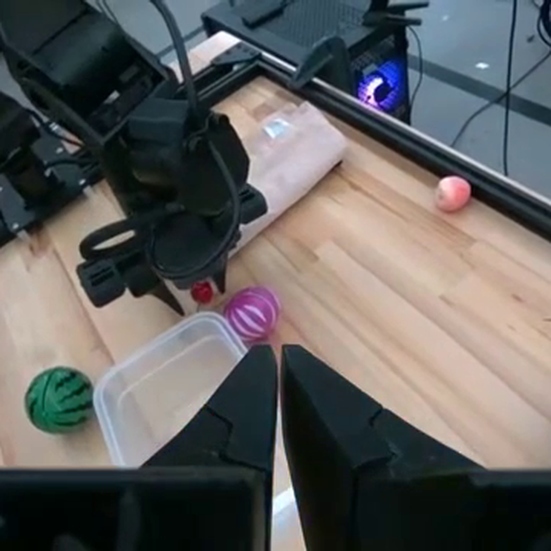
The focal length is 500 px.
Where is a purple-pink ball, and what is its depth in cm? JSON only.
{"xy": [250, 312], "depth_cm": 44.2}
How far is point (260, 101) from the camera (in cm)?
71.0
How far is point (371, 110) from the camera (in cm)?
60.3
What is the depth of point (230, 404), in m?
0.075
